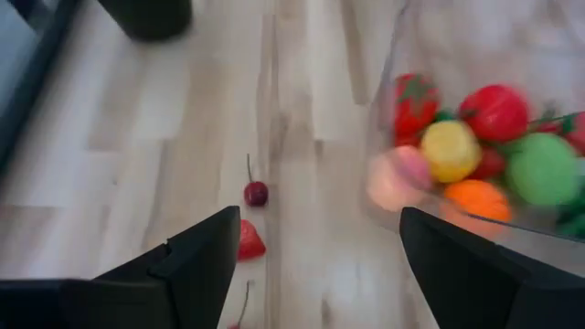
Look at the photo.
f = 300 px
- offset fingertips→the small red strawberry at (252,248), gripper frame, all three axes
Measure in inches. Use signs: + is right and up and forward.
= [-1.7, -3.2, +3.8]
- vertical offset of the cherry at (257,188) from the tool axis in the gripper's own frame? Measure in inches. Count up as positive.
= -1.9
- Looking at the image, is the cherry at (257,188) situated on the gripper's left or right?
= left
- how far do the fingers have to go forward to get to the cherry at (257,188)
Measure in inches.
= 5.2
